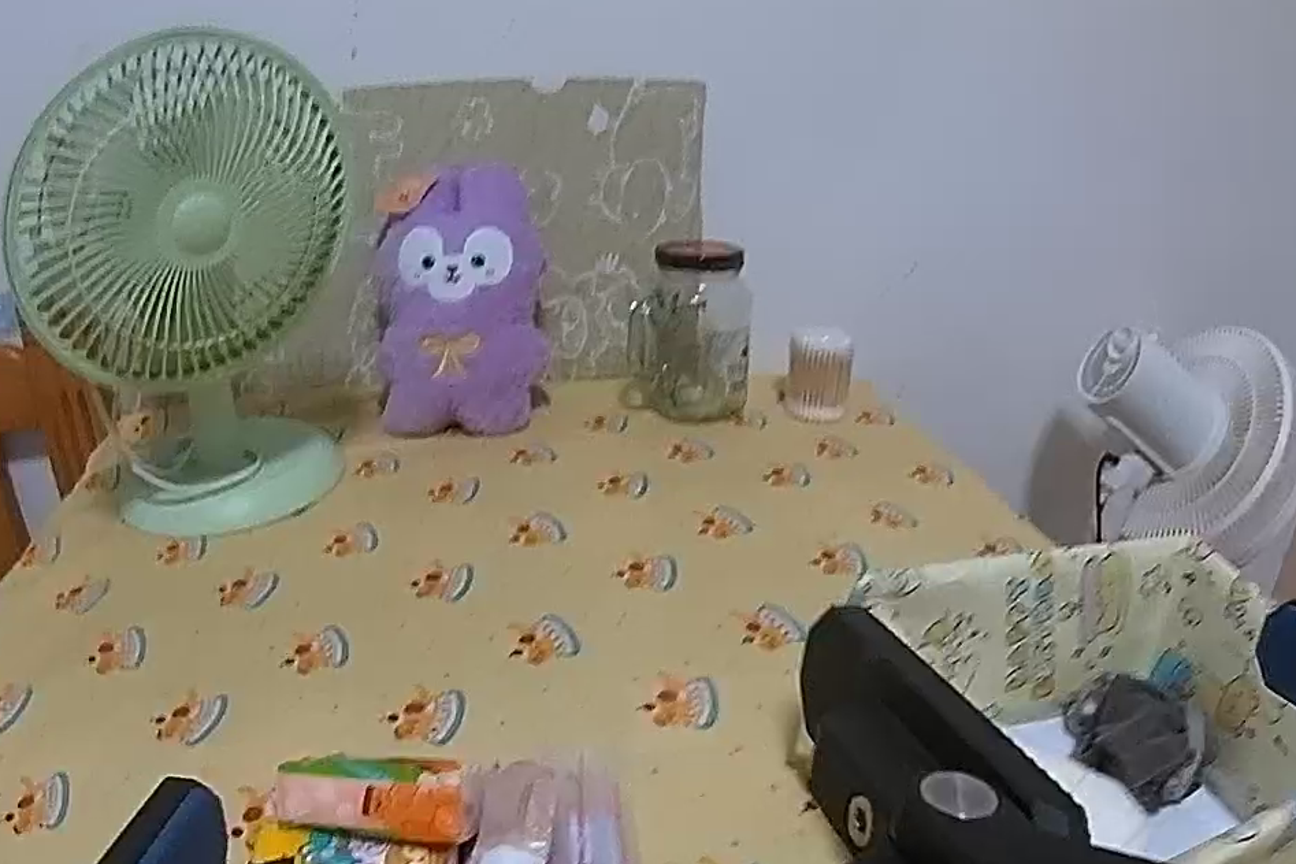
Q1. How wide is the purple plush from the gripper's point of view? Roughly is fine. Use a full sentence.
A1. The purple plush measures 12cm across.

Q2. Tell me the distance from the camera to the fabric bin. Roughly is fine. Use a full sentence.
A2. The depth at the fabric bin is 31cm.

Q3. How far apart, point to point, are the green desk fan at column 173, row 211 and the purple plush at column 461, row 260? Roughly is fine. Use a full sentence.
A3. The distance separating the green desk fan at column 173, row 211 and the purple plush at column 461, row 260 is roughly 27cm.

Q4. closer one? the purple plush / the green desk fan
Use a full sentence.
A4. Measured from the camera, the closer of the purple plush and the green desk fan is the green desk fan.

